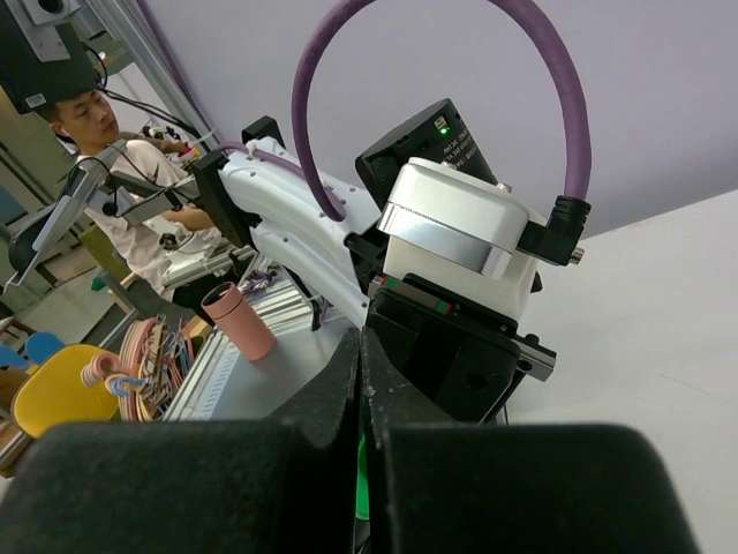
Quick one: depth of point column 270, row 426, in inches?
1.4 inches.
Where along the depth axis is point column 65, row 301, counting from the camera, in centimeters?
436.0 centimeters.
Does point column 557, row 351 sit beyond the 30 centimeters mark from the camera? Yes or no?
Yes.
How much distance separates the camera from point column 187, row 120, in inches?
27.8 inches.
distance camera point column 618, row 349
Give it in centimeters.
46.9 centimeters.
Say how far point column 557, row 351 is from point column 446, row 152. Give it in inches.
14.5 inches.
